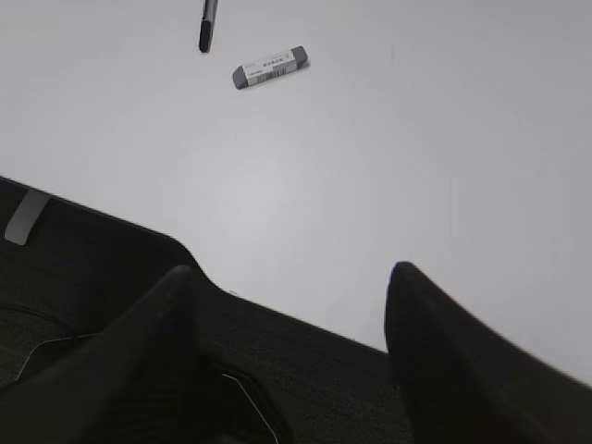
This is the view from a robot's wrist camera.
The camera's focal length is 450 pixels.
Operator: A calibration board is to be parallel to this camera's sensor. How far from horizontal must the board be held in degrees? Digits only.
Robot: 19
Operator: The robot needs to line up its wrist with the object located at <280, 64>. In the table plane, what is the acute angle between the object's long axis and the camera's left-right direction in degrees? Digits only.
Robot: 21
